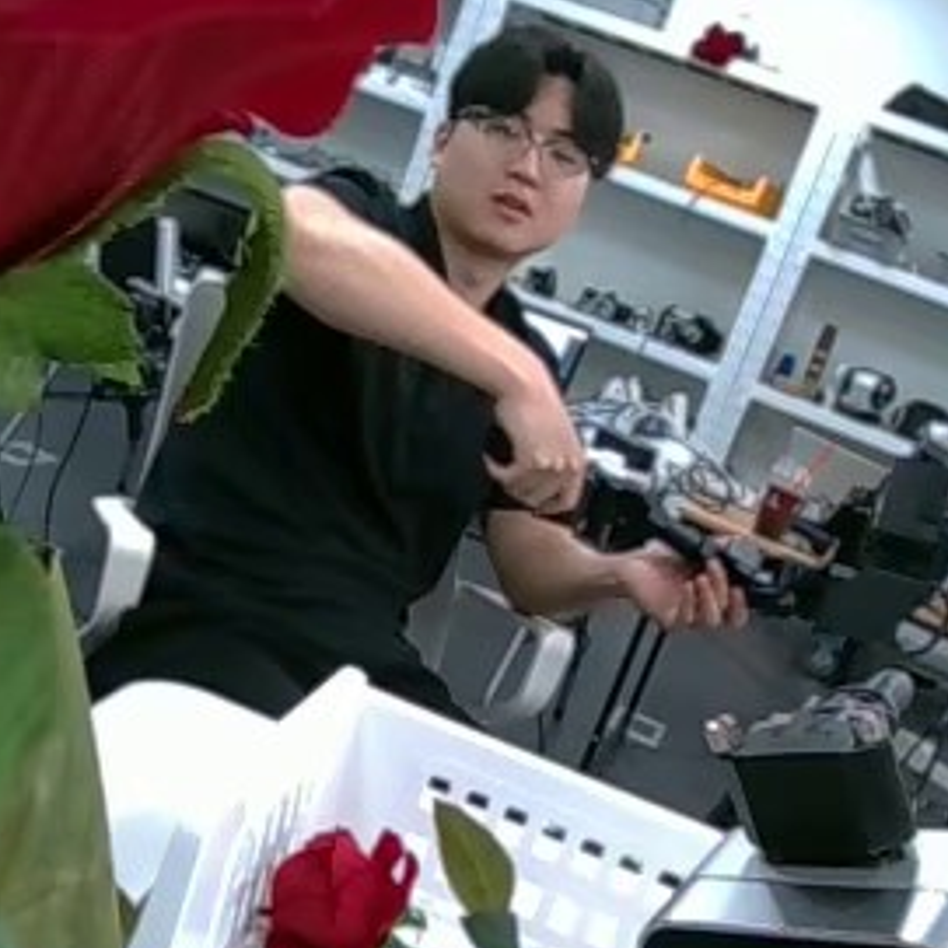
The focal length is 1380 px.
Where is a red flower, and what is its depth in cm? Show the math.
Location: (327, 907)
Opposite edges: (292, 855), (383, 946)
Span in pixels = √((383 - 292)² + (946 - 855)²) = 129 px
Actual span ≈ 6.7 cm
Distance = focal length × actual span / span in pixels = 1380 × 6.7 / 129 = 71.7 cm
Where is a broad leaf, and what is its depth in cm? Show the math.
Location: (477, 869)
Opposite edges: (467, 814), (486, 910)
Span in pixels = √((486 - 467)² + (910 - 814)²) = 98 px
Actual span ≈ 5.1 cm
Distance = focal length × actual span / span in pixels = 1380 × 5.1 / 98 = 71.8 cm
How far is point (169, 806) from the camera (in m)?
0.86
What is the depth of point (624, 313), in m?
5.75
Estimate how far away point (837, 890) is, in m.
0.15
